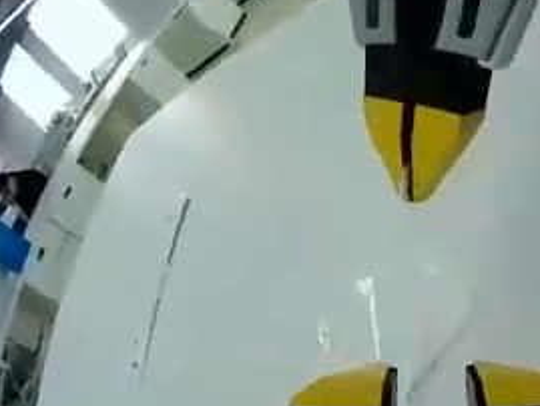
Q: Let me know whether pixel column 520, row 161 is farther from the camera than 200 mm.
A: Yes
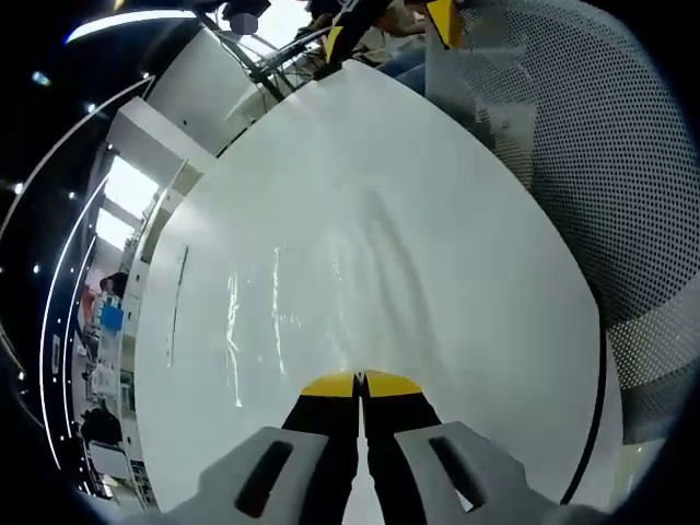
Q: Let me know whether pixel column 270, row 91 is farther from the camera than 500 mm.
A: Yes
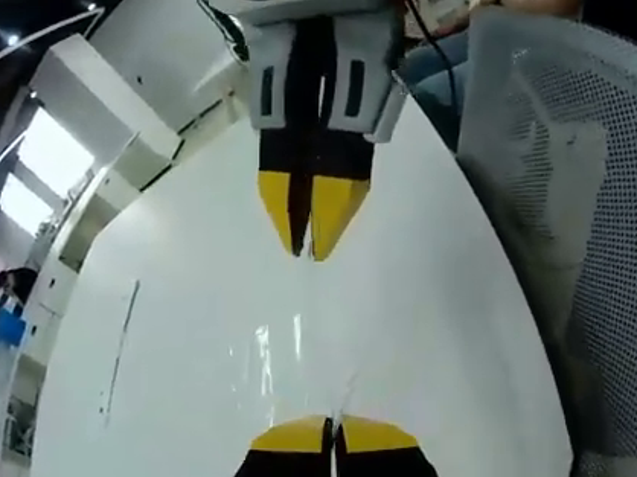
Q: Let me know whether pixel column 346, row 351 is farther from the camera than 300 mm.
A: No
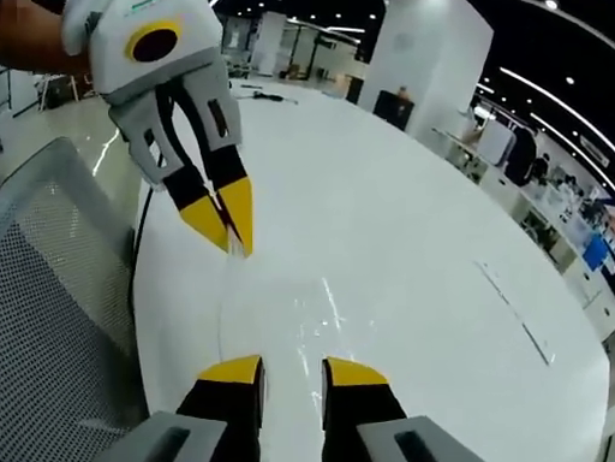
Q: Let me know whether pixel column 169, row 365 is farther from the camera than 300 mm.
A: No
